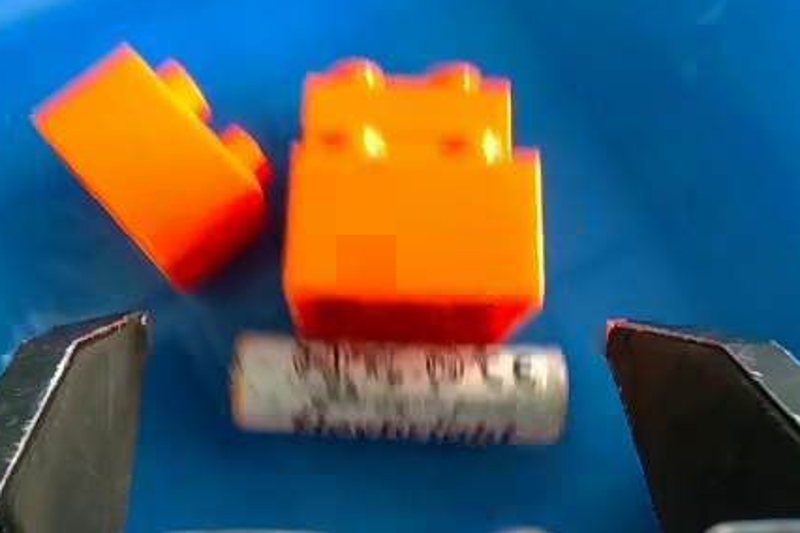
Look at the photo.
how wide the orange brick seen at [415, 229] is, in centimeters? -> I'd estimate 3.3 centimetres.
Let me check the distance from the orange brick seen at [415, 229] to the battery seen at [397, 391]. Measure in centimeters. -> It's about 2.5 centimetres.
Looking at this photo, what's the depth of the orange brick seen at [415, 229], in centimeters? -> That's 9.8 centimetres.
